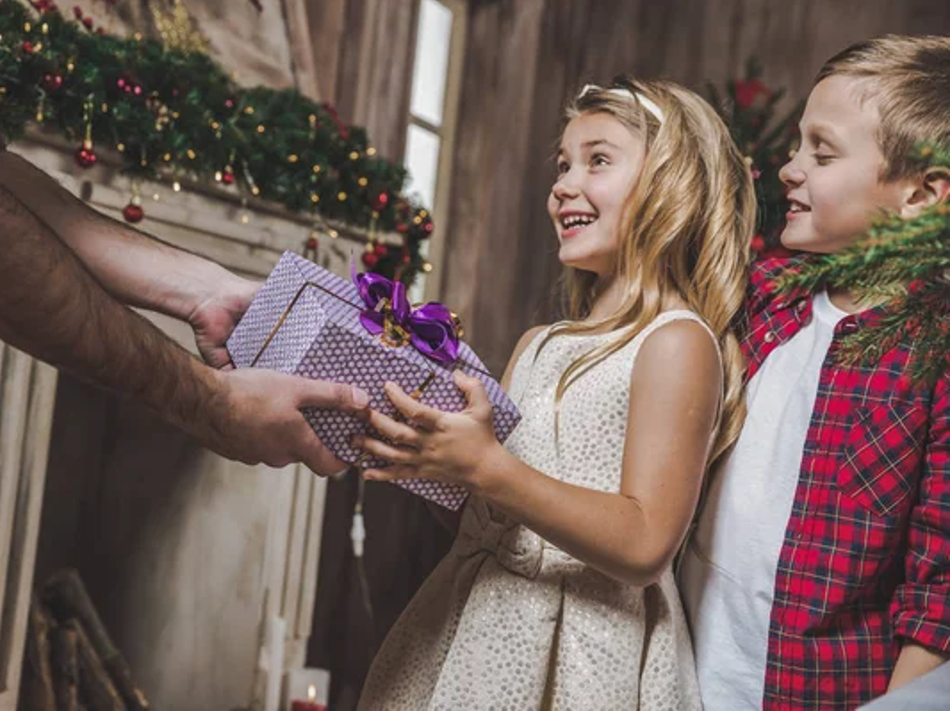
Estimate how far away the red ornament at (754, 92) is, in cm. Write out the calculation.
Edges: (733, 93), (771, 93)
Actual size ≈ 12.9 cm
Size in the image = 771 - 733 = 38 px
Focal length ≈ 1070 px
Depth = focal length * actual size / size in the image = 1070 * 12.9 / 38 = 363.2 cm
